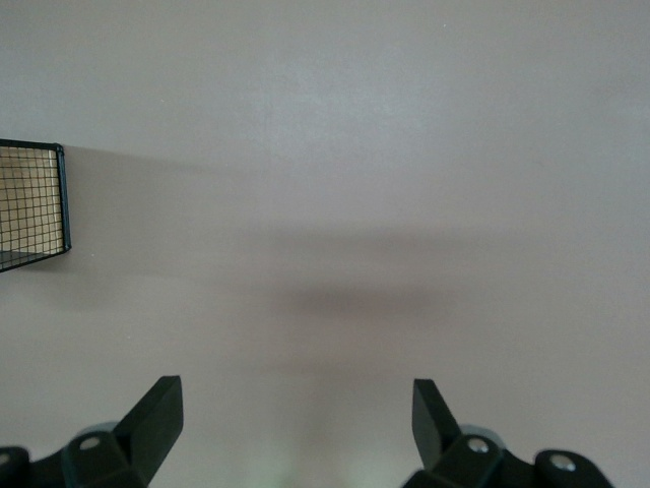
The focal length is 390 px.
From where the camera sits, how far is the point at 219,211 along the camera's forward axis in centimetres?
57.0

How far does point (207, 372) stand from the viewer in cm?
62.5

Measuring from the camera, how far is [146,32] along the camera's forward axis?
1.719 ft

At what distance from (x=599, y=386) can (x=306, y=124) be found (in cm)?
59.0

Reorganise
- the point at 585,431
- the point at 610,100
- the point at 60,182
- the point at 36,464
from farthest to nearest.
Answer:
the point at 585,431, the point at 60,182, the point at 610,100, the point at 36,464

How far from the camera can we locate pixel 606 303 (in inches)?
22.40

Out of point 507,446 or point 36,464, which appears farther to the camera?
point 507,446

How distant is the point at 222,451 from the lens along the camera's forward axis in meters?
0.655

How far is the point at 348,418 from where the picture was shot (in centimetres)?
62.9

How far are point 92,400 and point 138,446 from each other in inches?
25.86

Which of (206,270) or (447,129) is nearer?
(447,129)

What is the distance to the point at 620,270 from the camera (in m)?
0.558

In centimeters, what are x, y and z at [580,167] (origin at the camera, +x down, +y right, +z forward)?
(-10.7, 34.5, 53.2)

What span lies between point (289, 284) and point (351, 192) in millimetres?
163

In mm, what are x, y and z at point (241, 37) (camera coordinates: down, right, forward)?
(-277, -115, 519)

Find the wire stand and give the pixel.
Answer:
(34, 205)

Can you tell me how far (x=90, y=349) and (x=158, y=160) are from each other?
1.077ft

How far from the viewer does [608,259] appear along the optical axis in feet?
1.823
